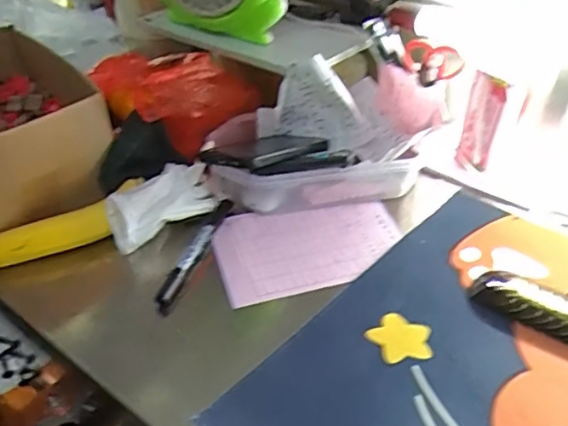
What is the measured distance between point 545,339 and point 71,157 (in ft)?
1.689

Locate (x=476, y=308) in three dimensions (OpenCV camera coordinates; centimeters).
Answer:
(18.6, 9.3, 55.5)

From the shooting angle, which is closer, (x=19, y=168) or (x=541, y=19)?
(x=19, y=168)

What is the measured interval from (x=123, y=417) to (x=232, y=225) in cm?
24.0

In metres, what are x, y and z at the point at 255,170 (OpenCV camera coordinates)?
(-0.030, -0.045, 0.626)

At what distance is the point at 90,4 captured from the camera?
1.176 m

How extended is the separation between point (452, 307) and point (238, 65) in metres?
0.387

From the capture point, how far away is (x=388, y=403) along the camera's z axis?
0.470 meters

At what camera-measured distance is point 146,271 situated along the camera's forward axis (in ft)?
2.092

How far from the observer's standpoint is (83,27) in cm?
105.0

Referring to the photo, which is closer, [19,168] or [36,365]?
[19,168]

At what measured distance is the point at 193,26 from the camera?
795mm

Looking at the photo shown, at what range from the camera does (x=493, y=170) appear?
72.5cm

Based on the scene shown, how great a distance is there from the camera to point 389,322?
0.541 metres

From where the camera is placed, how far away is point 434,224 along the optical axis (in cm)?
65.8

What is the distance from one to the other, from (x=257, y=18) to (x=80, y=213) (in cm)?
31.4

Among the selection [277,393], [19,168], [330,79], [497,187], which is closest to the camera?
[277,393]

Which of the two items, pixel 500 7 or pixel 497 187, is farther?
pixel 497 187

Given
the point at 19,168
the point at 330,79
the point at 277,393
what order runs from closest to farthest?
the point at 277,393 → the point at 19,168 → the point at 330,79

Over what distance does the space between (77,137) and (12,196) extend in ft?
0.303

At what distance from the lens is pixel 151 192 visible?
0.642m

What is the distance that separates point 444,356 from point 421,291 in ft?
0.260

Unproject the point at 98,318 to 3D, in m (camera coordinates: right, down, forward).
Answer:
(-0.185, 0.105, 0.592)
